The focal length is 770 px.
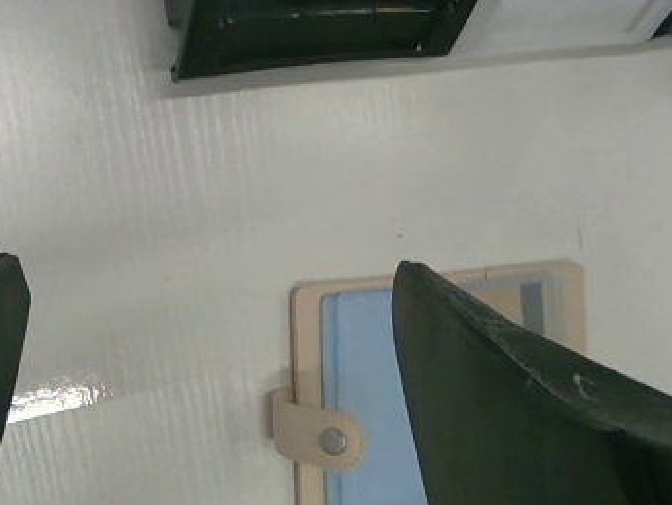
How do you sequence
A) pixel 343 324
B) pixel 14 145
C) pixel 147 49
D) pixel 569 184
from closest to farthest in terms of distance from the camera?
pixel 14 145 → pixel 147 49 → pixel 343 324 → pixel 569 184

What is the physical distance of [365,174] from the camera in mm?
335

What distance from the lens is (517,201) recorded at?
377mm

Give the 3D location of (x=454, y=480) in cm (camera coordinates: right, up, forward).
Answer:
(1.6, -3.1, 11.2)

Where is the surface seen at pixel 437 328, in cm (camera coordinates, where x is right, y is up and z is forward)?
(1.5, -1.1, 12.0)

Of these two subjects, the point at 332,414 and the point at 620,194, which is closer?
the point at 332,414

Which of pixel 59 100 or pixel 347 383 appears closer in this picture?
pixel 59 100

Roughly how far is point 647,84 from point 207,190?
0.251 m

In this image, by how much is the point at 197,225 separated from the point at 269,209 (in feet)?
0.105

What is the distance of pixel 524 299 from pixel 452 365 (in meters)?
0.277

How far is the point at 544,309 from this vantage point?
38.6 centimetres

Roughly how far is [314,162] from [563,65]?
0.485ft

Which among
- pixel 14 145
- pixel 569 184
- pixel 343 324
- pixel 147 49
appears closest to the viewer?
pixel 14 145

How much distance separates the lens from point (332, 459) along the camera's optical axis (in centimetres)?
29.1

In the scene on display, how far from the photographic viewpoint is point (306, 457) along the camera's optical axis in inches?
11.67

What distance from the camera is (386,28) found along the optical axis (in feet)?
0.955

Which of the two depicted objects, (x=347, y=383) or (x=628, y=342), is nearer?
(x=347, y=383)

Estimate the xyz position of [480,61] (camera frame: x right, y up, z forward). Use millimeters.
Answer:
(67, 90, 363)

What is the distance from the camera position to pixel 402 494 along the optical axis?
0.347 m

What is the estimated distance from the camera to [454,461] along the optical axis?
11.2 cm

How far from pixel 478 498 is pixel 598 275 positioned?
325mm

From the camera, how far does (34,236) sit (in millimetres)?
267
